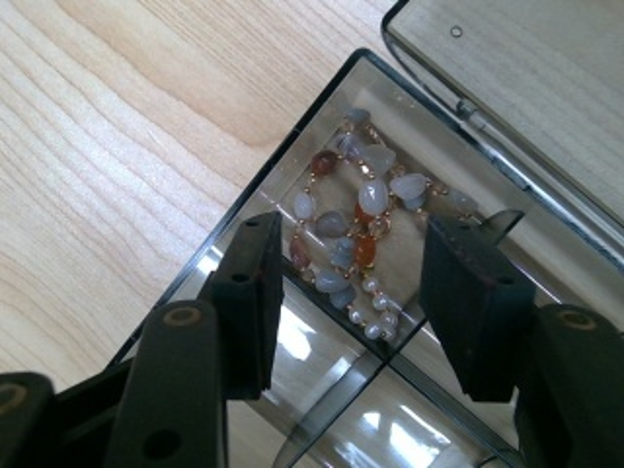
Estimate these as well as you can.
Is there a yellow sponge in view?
no
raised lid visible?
yes
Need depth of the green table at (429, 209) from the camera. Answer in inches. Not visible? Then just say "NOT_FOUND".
NOT_FOUND
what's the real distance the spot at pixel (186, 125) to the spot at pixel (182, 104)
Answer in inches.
0.3
